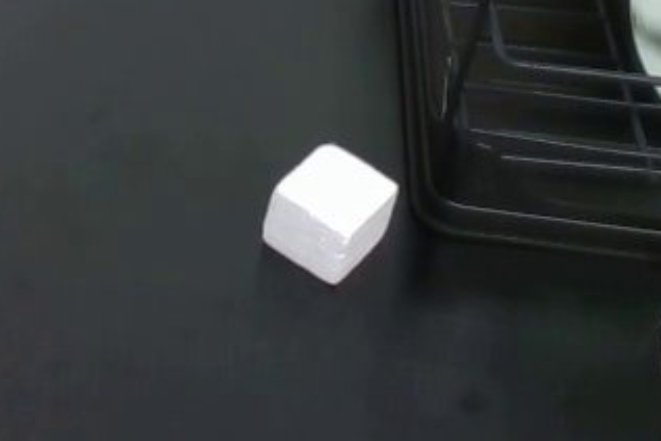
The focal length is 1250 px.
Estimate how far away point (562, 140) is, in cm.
47.8
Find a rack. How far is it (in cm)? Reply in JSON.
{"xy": [541, 136], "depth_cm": 52.6}
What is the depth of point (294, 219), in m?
0.46
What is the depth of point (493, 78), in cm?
55.4
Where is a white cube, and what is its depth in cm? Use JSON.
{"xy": [329, 215], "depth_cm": 45.0}
